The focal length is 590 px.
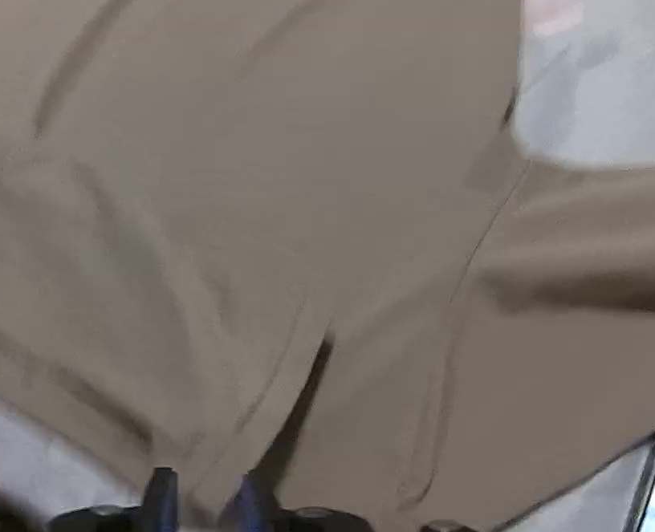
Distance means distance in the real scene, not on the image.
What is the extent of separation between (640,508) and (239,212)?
0.201 m

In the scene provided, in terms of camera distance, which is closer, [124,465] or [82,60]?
[124,465]

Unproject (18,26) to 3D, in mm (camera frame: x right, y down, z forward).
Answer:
(-188, -160, 328)

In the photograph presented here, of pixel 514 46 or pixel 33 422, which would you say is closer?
pixel 33 422

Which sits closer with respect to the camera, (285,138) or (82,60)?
(285,138)

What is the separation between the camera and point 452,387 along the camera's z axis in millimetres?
214

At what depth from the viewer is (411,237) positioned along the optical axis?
242mm

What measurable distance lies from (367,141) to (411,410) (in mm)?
120

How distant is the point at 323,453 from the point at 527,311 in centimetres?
9.4

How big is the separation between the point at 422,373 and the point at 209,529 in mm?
98

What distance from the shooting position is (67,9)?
331 mm

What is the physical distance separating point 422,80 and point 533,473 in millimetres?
185

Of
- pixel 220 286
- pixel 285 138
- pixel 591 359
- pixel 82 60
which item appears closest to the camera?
pixel 591 359

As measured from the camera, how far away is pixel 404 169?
0.258 m

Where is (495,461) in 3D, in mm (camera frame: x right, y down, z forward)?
(62, 67, 202)

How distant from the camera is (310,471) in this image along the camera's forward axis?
0.207m

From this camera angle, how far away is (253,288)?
0.237 metres

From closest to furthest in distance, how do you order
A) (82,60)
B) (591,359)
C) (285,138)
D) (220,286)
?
(591,359), (220,286), (285,138), (82,60)

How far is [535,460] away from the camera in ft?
0.653

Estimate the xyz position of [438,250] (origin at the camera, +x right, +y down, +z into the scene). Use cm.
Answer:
(4.4, -0.7, 23.7)

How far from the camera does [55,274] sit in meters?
0.244

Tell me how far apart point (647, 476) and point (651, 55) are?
23.3 cm

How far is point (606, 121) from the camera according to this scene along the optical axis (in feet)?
0.902
